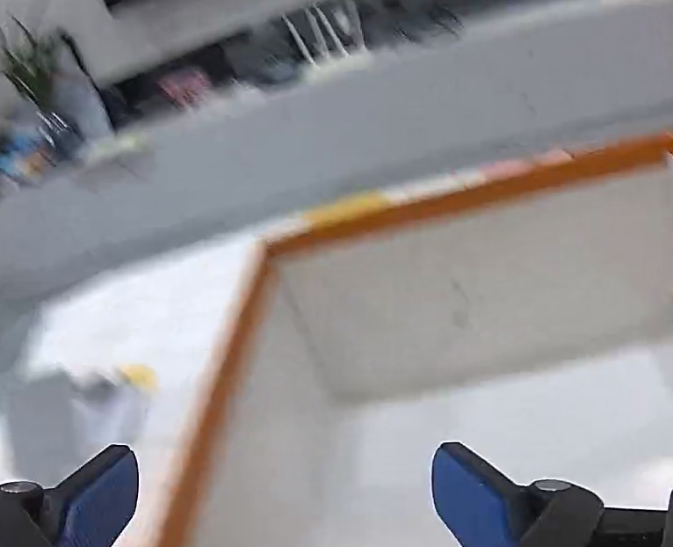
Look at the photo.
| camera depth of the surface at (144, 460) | 38.0 centimetres |
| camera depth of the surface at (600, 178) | 28.8 centimetres |
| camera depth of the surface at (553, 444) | 29.3 centimetres |
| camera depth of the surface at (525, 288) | 31.8 centimetres |
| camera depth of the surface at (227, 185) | 182.8 centimetres |
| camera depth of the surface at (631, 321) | 32.1 centimetres |
